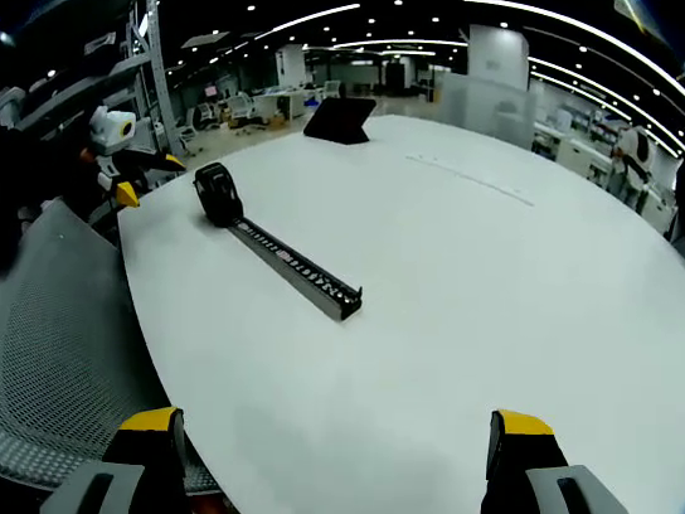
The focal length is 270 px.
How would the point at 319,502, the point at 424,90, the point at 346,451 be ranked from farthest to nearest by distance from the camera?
the point at 424,90, the point at 346,451, the point at 319,502

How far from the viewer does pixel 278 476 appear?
122 mm

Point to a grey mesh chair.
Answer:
(45, 352)

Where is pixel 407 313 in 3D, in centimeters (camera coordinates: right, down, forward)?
(5.7, 4.8, 22.4)

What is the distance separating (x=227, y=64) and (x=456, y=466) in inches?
259.33

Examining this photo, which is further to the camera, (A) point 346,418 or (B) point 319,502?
(A) point 346,418

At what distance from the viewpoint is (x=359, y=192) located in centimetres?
40.3

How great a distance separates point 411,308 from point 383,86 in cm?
627.3

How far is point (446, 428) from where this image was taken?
0.470ft

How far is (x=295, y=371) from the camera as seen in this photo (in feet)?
0.609

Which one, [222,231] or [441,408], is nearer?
[441,408]

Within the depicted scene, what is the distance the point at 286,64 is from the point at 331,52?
40.43 inches

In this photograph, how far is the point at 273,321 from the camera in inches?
8.78

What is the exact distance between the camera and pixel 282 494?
0.112 m

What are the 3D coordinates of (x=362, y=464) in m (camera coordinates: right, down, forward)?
(0.013, 0.128, 0.129)

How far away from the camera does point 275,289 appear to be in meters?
0.256

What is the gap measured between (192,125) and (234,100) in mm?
1162

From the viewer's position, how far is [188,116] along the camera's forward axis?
4.455 meters
